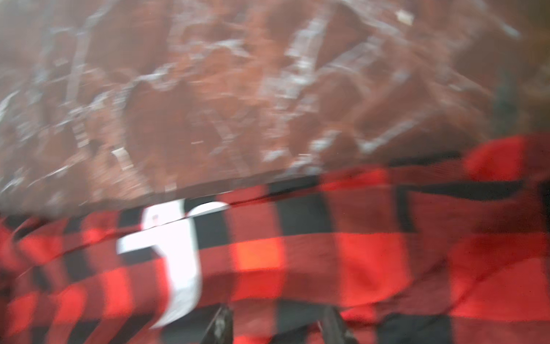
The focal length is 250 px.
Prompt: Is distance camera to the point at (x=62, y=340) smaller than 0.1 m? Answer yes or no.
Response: no

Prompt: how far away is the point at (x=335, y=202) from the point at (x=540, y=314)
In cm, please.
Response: Approximately 9.2 cm.

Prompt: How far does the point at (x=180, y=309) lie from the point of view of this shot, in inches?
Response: Close to 6.9 in.

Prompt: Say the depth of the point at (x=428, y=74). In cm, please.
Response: Estimated at 14.2 cm.

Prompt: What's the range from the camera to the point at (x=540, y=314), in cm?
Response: 9.8 cm, roughly.

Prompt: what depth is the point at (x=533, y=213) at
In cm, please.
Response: Its depth is about 10.2 cm.

